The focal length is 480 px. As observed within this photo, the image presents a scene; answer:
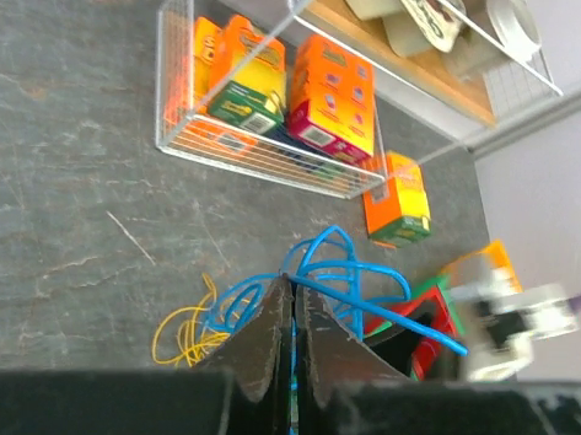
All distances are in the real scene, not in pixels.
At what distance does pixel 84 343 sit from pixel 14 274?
0.082 metres

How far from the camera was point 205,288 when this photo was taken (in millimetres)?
516

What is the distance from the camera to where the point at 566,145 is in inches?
37.04

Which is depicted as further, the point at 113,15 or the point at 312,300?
the point at 113,15

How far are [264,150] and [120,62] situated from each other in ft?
0.620

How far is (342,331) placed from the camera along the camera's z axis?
99 mm

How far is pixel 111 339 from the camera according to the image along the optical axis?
0.435 meters

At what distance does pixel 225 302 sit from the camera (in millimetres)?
521

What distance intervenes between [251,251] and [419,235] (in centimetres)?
27.5

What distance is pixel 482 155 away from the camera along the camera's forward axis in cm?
108.3

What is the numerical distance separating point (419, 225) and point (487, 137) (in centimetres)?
48.6

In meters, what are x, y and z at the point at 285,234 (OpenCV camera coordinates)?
(-0.006, 0.021, 0.616)

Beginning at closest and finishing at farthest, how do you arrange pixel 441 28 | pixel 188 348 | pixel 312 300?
1. pixel 312 300
2. pixel 441 28
3. pixel 188 348

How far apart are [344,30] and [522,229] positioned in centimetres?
74.5

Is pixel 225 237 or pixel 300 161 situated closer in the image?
pixel 225 237

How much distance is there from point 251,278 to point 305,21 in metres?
0.289

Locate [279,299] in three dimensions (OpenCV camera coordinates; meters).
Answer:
(-0.003, 0.021, 0.122)

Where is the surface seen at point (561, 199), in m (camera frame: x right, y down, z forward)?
(0.530, -0.035, 0.923)

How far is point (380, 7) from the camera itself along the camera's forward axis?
0.393 m

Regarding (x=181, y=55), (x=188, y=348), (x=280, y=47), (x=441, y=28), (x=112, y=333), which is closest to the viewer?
(x=441, y=28)

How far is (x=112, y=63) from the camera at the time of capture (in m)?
0.539

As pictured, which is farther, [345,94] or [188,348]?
[345,94]

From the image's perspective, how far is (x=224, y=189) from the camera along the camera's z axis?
0.577 meters
